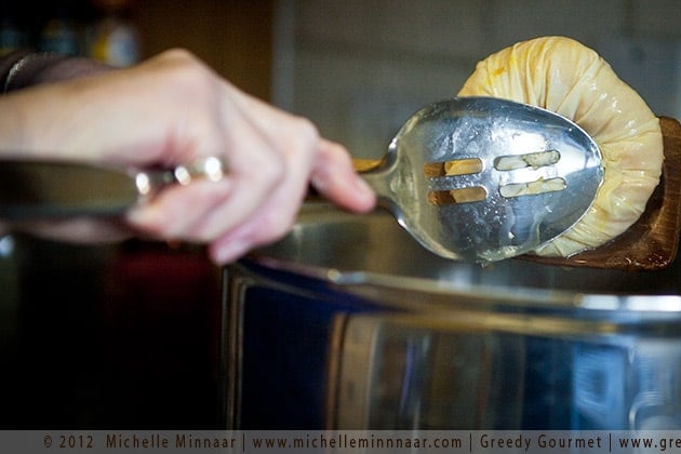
[request] From the camera's point of view, which is nearer: the stainless steel spoon located at [486, 177] or point [209, 217]?
[reply] point [209, 217]
[request] Would the spoon slot located at [457, 196] be more than 30cm from the camera in this shot?
[reply] Yes
[request] I'd like the distance from the camera to point [471, 191]. Answer in cm. Just the number.
[reply] 63.5
[request] What's the depth to point [644, 238] (cm)? Just the number.
[reply] 67.3
[request] Point [571, 65] is how far from the camera (cm)? Just the number.
[reply] 65.7
